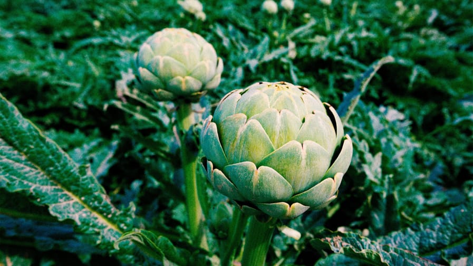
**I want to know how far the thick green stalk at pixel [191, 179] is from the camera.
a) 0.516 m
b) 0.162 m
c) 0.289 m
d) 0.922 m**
a

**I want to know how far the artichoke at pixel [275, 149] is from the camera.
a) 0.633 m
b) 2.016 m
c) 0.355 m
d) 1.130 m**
c

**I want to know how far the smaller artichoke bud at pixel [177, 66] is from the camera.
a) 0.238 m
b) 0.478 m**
b

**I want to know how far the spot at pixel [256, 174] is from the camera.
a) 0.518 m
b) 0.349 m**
b

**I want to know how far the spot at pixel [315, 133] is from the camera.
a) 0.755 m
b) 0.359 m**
b

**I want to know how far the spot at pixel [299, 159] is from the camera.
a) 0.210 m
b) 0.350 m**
b

